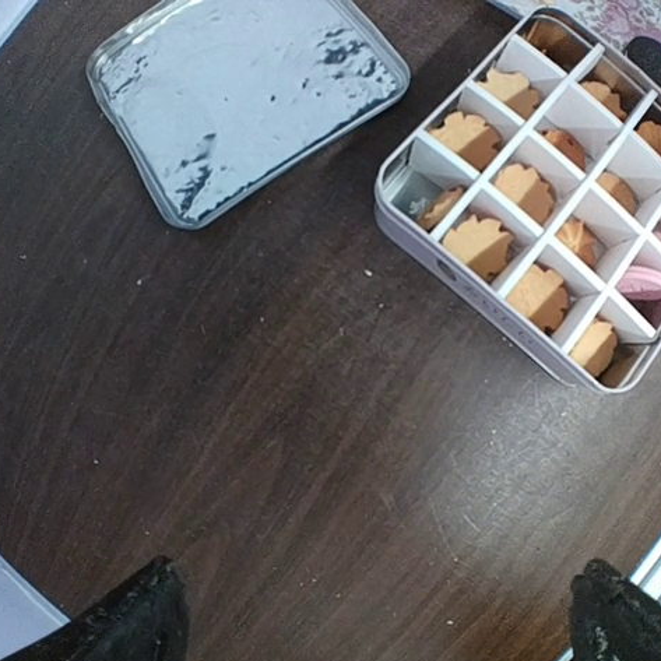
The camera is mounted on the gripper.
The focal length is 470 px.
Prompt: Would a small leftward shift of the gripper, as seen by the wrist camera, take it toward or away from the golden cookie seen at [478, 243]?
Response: Away from

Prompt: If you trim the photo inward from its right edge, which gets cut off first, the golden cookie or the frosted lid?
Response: The golden cookie

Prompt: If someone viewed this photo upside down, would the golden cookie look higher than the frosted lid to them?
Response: Yes

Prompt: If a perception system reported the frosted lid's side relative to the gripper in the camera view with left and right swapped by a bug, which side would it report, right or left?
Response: Right

